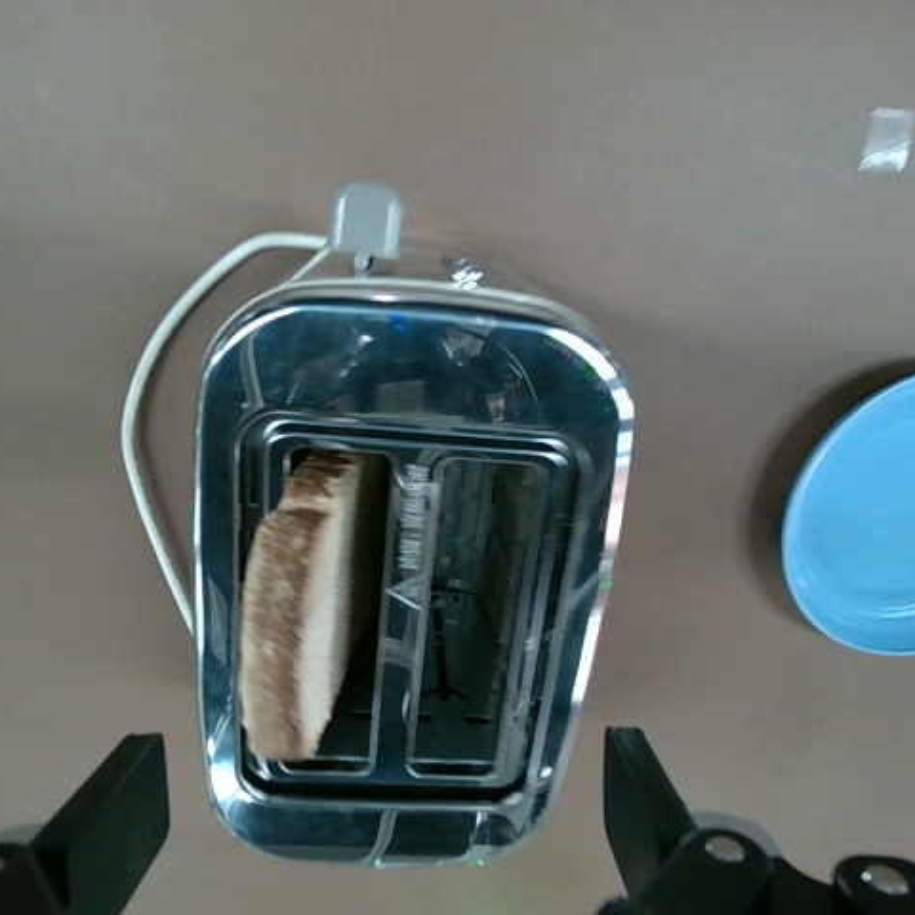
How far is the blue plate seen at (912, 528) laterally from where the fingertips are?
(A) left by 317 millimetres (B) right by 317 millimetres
B

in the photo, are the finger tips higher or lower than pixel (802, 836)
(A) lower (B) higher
B

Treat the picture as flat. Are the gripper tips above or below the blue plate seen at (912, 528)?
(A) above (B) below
B

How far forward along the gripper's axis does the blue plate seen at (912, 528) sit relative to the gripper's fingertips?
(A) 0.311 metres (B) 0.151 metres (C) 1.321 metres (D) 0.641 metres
A

